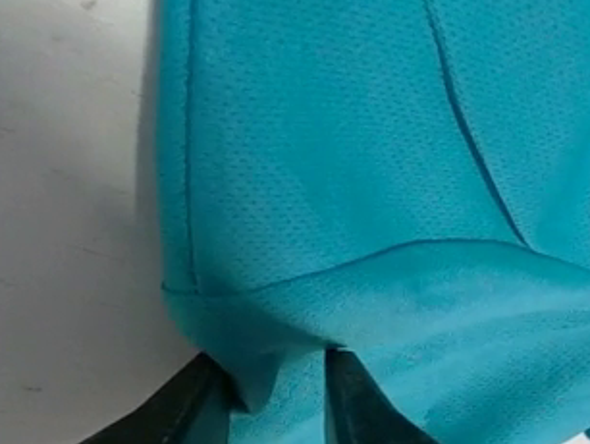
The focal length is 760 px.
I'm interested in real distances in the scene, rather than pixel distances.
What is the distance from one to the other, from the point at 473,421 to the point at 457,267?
0.205ft

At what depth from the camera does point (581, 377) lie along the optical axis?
192mm

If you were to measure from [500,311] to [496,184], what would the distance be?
37 millimetres

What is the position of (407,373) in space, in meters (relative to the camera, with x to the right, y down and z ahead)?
(0.026, 0.035, 0.174)

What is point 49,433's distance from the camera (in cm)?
13.8

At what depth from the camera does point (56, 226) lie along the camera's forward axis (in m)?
0.109

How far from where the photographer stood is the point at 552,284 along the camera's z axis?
16.8cm

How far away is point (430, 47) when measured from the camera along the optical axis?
4.63 inches

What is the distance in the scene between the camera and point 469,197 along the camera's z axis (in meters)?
0.144

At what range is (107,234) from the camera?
114mm

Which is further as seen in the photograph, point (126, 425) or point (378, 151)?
point (378, 151)

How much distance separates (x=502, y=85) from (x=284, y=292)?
51 mm

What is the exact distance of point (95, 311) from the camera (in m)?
0.123

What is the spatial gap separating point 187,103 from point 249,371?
2.39 inches

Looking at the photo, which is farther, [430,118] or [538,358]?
[538,358]

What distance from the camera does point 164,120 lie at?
0.104 meters

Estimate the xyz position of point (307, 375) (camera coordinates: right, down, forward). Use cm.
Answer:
(0.3, 3.2, 15.4)

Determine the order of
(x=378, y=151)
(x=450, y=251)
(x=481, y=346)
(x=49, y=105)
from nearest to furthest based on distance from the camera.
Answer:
(x=49, y=105)
(x=378, y=151)
(x=450, y=251)
(x=481, y=346)

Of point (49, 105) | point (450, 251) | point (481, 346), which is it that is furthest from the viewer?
point (481, 346)

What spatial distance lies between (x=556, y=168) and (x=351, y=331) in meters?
0.051

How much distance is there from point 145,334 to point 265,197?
35mm

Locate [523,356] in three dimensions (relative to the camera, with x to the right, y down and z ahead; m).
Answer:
(0.057, 0.033, 0.185)
